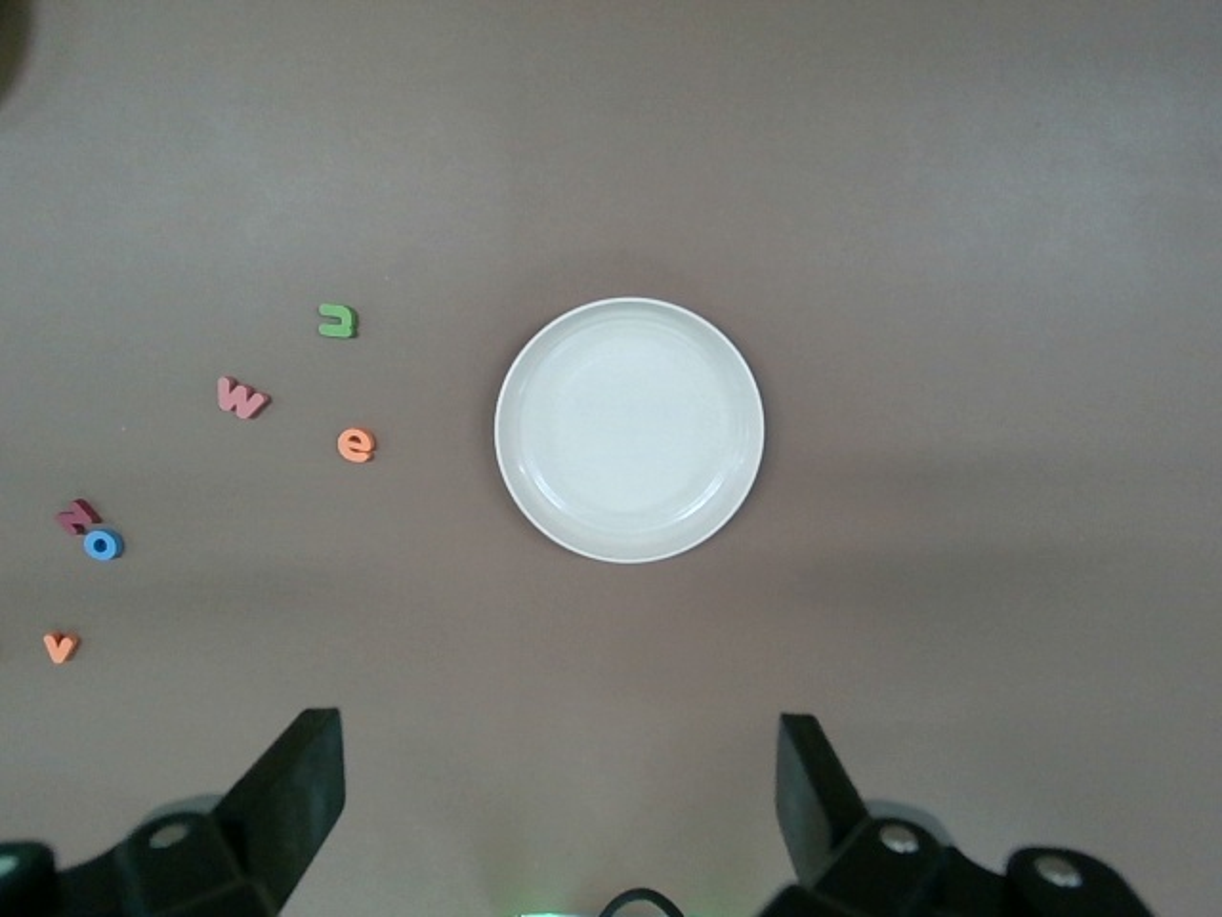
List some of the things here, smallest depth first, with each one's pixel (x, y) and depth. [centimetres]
red letter: [245, 402]; 55.8 cm
white plate: [627, 430]; 56.4 cm
red letter: [75, 520]; 57.9 cm
blue letter o: [105, 545]; 59.0 cm

